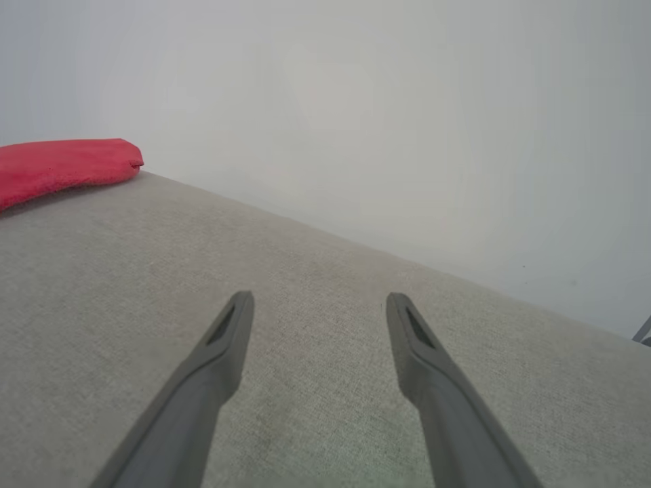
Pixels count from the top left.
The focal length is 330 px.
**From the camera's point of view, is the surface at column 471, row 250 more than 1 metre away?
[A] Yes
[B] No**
B

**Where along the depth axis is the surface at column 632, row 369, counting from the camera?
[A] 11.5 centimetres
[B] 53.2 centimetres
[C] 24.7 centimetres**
C

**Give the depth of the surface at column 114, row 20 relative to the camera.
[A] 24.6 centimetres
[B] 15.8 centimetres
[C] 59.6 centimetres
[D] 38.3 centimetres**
C

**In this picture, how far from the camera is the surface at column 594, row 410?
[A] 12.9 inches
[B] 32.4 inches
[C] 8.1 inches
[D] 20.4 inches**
C

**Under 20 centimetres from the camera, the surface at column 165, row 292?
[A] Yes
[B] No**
B

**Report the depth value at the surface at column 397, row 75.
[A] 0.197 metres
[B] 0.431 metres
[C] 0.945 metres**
B

